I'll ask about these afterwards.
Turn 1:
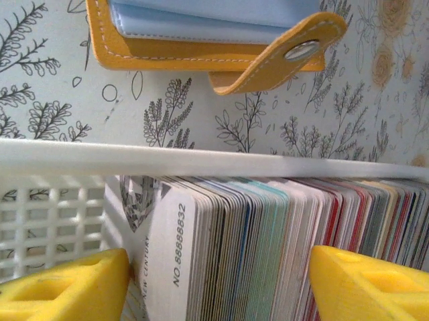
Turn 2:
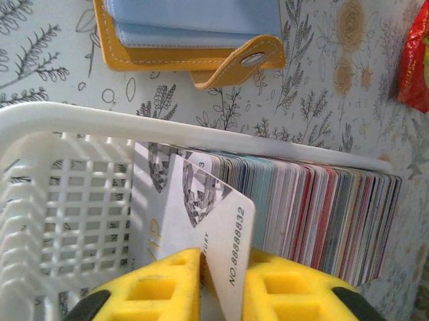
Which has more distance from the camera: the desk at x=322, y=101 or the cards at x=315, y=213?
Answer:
The desk.
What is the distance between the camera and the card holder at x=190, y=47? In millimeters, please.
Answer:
127 mm.
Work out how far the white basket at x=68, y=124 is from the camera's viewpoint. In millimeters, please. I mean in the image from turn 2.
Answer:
82 mm.
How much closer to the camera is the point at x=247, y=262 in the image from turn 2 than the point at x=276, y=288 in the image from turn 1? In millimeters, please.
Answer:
21 mm.
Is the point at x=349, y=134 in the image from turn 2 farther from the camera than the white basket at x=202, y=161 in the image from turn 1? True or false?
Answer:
True.
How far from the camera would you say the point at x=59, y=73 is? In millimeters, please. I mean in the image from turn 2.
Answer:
110 mm.
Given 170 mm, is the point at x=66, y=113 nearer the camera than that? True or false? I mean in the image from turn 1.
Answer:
True.
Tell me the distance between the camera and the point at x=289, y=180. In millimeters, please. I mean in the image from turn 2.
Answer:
121 mm.
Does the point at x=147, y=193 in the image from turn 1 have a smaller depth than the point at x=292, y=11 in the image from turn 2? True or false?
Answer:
True.
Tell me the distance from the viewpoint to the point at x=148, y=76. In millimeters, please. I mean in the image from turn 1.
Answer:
106 mm.
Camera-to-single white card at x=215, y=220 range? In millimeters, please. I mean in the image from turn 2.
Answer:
80 mm.
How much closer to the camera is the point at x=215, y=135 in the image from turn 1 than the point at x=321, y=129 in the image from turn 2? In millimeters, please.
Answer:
90 mm.
